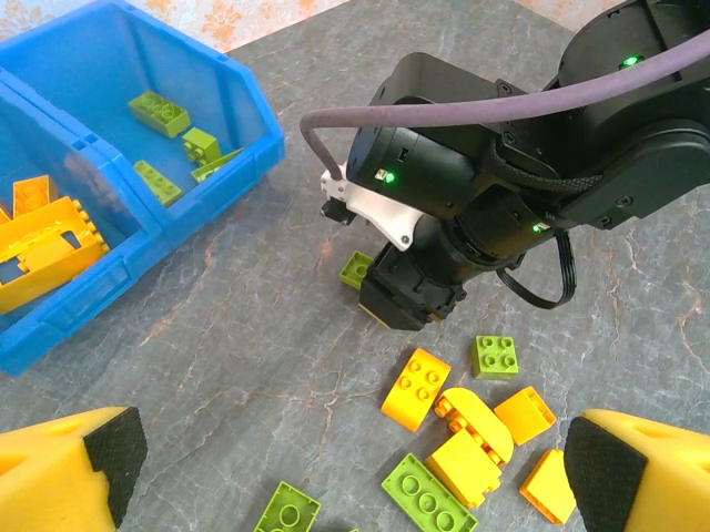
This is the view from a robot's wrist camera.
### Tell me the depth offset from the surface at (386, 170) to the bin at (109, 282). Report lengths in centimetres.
14 cm

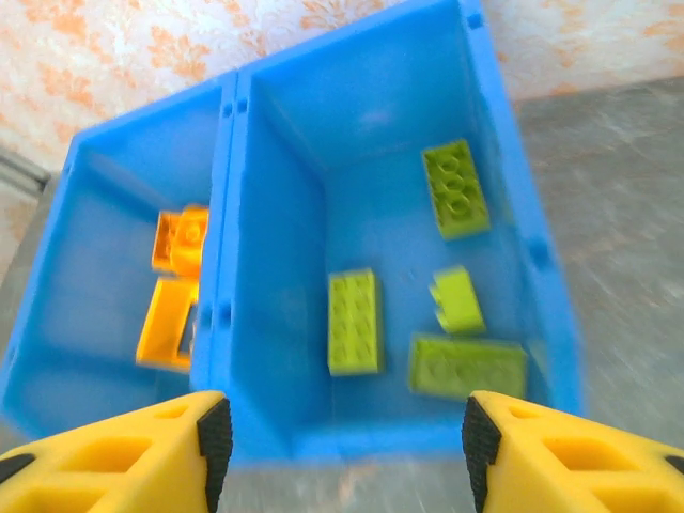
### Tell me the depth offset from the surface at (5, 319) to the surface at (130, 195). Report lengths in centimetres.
-10 cm

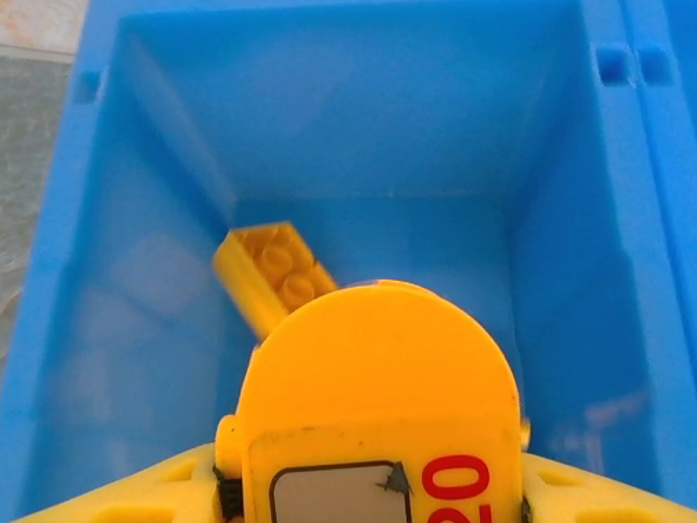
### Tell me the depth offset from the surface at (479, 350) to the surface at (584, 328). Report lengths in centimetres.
7 cm

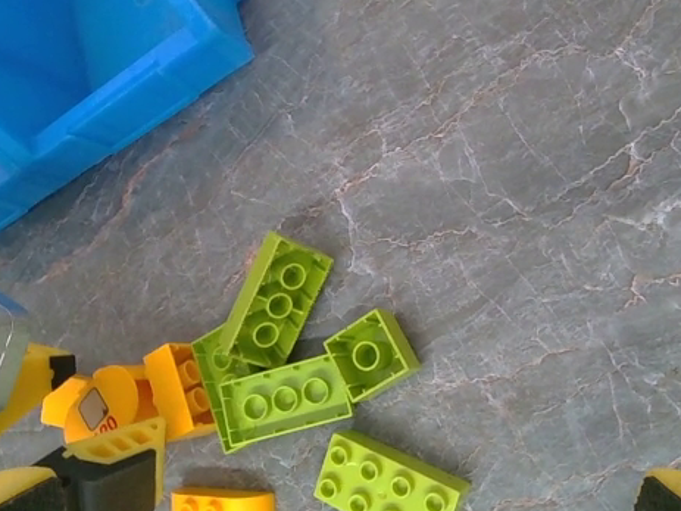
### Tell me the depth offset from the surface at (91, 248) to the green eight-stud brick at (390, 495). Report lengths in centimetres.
-14 cm

